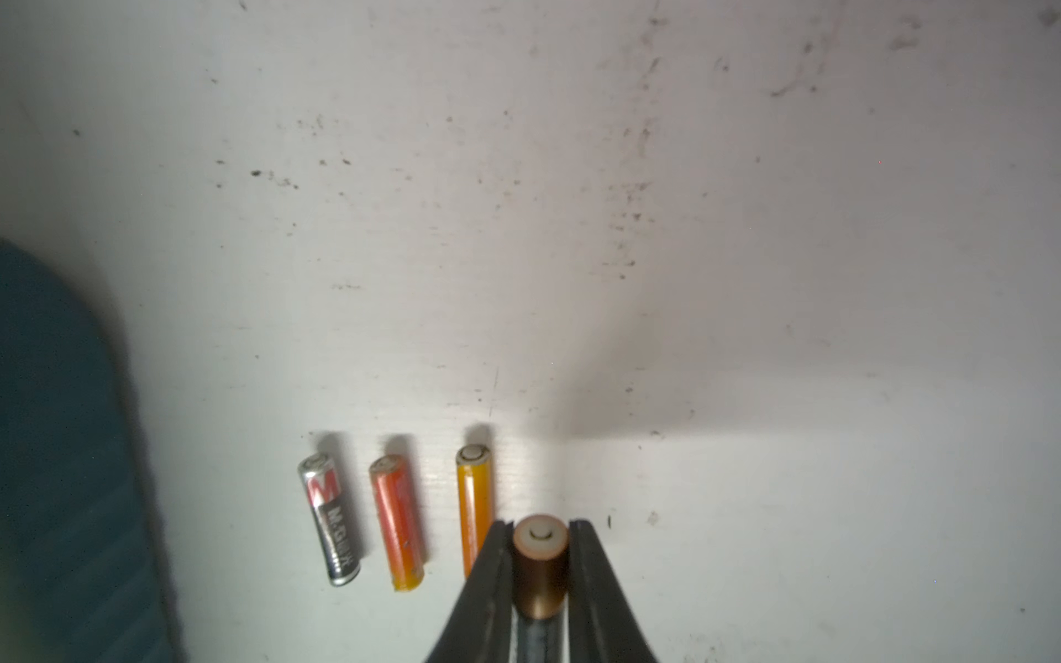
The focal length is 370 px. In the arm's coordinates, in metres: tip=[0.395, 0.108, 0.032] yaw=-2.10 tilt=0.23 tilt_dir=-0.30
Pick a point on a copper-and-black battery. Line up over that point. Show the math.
Copper-and-black battery: pixel (539, 568)
Going straight down, the gripper lands at: (532, 543)
Offset right in the image ≈ 0.002 m
Offset up in the image ≈ 0.007 m, ignoring height (the point only appears below the landing spot because of the viewpoint)
Image right, in the arm's axes = (cos(yaw), sin(yaw)) = (cos(-2.10), sin(-2.10)) = (-0.505, -0.863)
Image up, in the arm's axes = (-sin(yaw), cos(yaw)) = (0.863, -0.505)
Move = offset right × image right + offset up × image up = 0.002 × (-0.505, -0.863) + 0.007 × (0.863, -0.505) = (0.005, -0.005) m
Goal = tip + move = (0.395, 0.108) + (0.005, -0.005) = (0.400, 0.103) m
Distance to move = √(0.005² + (-0.005)²) = 0.007 m
Lined up before the move (within 0.02 m)? 0.007 < 0.02, so yes
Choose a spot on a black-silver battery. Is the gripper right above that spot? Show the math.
Black-silver battery: pixel (331, 517)
Going straight down, the gripper lands at: (532, 543)
Offset right in the image ≈ -0.066 m
Offset up in the image ≈ -0.011 m, ignoring height (the point only appears above the landing spot because of the viewpoint)
Image right, in the arm's axes = (cos(yaw), sin(yaw)) = (cos(-2.10), sin(-2.10)) = (-0.505, -0.863)
Image up, in the arm's axes = (-sin(yaw), cos(yaw)) = (0.863, -0.505)
Move = offset right × image right + offset up × image up = -0.066 × (-0.505, -0.863) + (-0.011) × (0.863, -0.505) = (0.024, 0.063) m
Goal = tip + move = (0.395, 0.108) + (0.024, 0.063) = (0.419, 0.171) m
Distance to move = √(0.024² + 0.063²) = 0.067 m
Lined up (within 0.02 m)? 0.067 ≥ 0.02, so no
